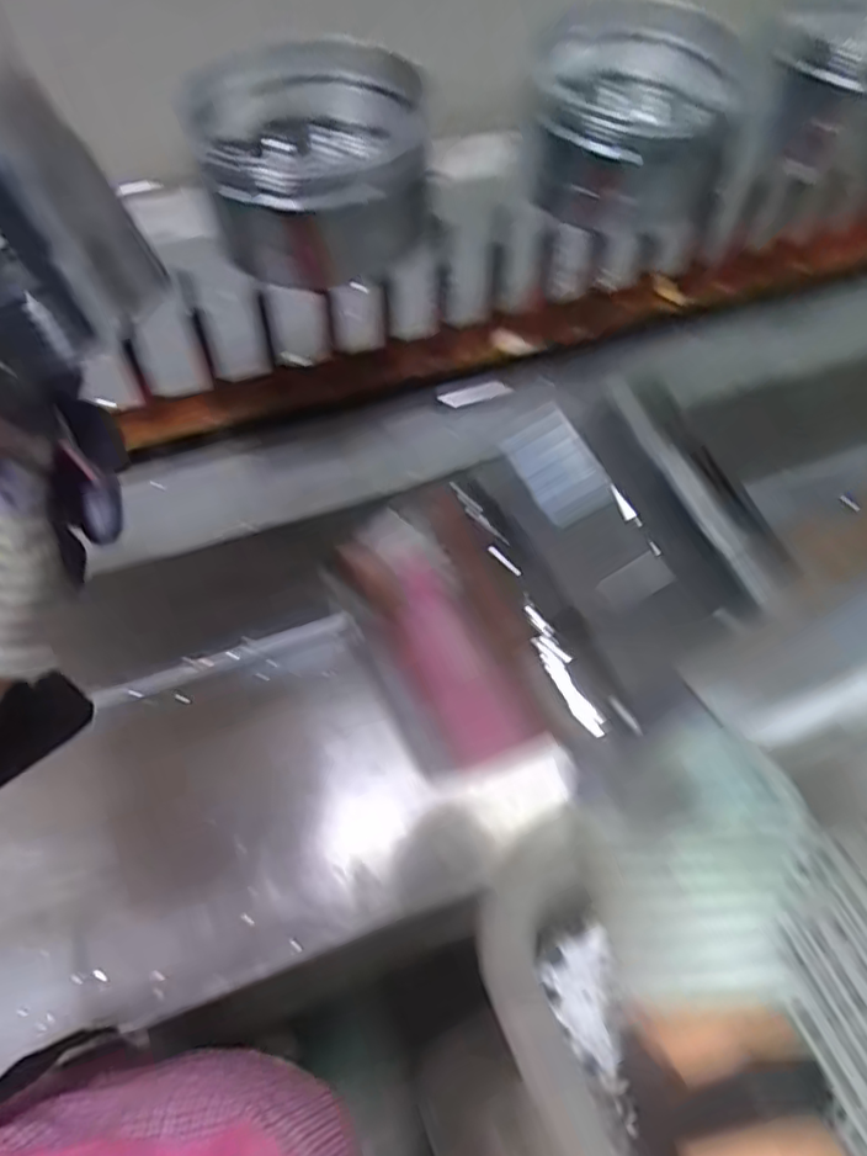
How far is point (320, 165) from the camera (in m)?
0.420
